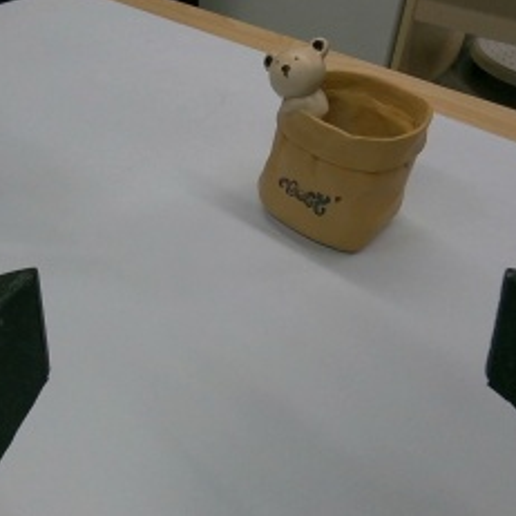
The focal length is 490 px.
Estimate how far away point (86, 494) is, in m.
0.184
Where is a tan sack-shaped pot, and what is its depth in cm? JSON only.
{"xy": [342, 157], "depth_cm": 23.7}
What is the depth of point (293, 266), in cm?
27.1
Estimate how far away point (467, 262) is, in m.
0.274
